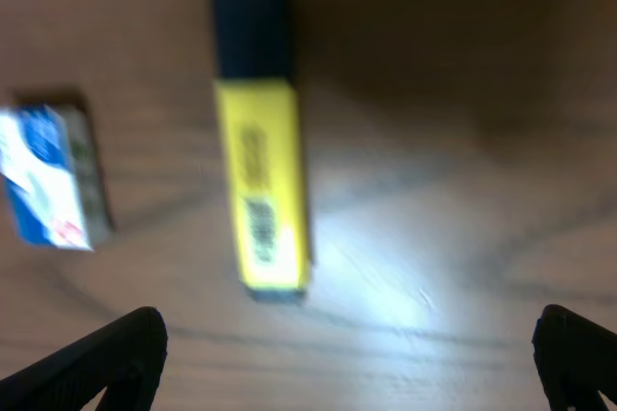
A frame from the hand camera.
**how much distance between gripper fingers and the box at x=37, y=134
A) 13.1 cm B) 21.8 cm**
A) 13.1 cm

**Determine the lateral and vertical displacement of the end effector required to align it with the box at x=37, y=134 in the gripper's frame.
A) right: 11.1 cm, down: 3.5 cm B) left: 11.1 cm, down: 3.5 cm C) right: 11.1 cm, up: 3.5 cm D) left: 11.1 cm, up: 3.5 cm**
D) left: 11.1 cm, up: 3.5 cm

